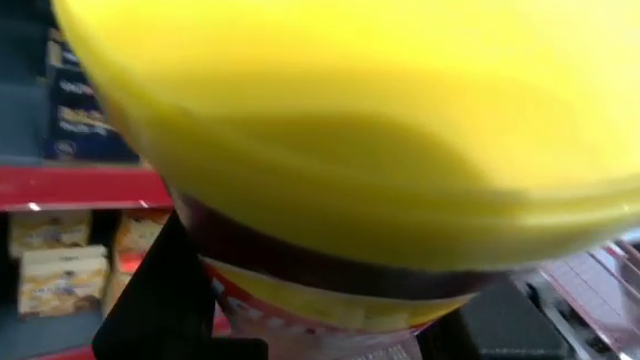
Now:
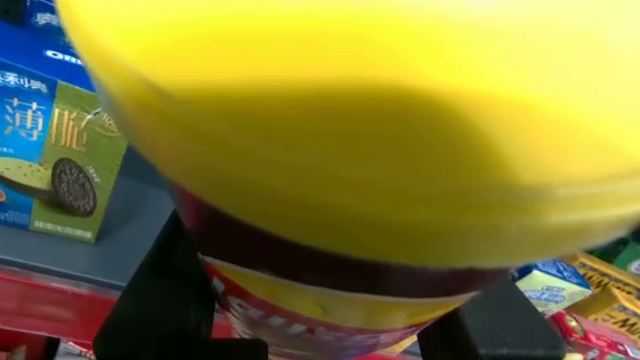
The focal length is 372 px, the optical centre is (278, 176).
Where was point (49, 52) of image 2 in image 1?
out of view
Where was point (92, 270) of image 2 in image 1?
out of view
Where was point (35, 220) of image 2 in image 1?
out of view
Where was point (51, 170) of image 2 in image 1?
out of view
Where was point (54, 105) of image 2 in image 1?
out of view
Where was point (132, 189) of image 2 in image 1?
out of view
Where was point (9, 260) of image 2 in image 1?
out of view
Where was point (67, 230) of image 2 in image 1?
out of view
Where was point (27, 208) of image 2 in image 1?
out of view
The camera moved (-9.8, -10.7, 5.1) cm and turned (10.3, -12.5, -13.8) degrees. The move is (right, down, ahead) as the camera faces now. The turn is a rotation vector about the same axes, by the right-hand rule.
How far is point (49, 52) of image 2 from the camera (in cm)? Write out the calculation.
Same point in image 1: out of view, so can't triangulate
Estimated depth ≈ 21.6 cm
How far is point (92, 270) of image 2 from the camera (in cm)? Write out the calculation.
Same point in image 1: out of view, so can't triangulate
Estimated depth ≈ 26.2 cm
